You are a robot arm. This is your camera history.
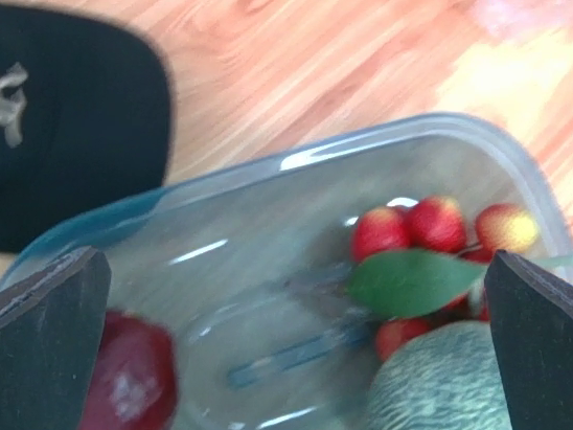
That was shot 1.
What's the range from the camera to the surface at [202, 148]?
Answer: 48.0 cm
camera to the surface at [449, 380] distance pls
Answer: 34.6 cm
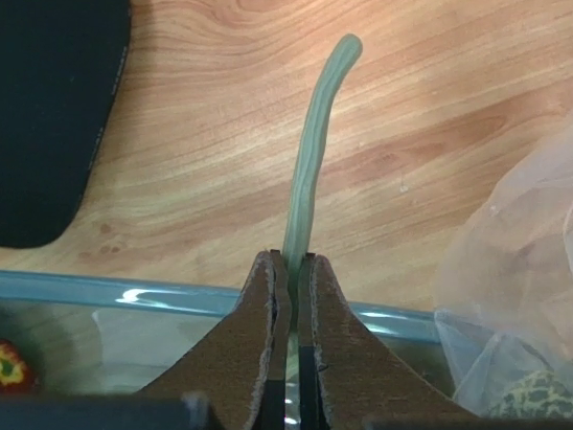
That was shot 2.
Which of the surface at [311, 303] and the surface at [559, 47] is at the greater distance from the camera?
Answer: the surface at [559, 47]
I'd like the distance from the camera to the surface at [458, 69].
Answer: 28.5 cm
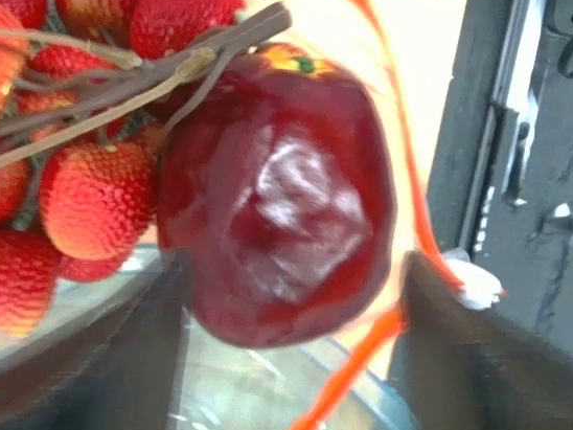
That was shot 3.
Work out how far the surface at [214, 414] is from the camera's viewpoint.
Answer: 40.9 cm
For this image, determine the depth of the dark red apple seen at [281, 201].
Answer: 15.0 cm
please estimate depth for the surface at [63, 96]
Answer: 17.8 cm
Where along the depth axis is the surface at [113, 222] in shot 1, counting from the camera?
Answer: 38.3 cm
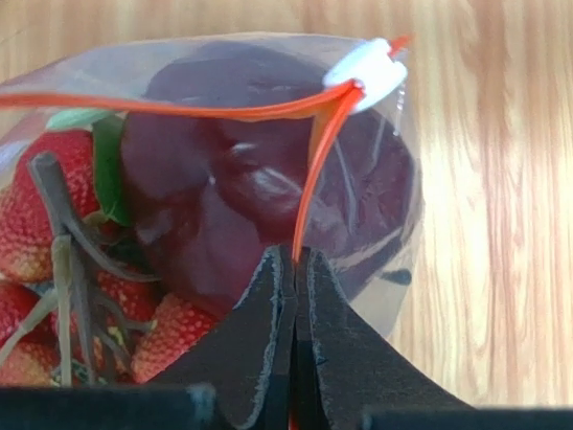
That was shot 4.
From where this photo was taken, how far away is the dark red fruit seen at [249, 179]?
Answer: 15.3 cm
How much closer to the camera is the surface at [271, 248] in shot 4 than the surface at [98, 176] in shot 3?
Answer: 3.5 cm
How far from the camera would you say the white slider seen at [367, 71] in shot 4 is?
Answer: 14.6 cm
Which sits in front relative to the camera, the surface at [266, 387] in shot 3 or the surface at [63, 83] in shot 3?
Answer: the surface at [63, 83] in shot 3
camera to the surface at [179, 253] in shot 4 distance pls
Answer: 16.3 cm
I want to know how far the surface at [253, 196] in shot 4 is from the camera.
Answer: 15.4 cm
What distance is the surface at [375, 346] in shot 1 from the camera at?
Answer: 45.5 cm
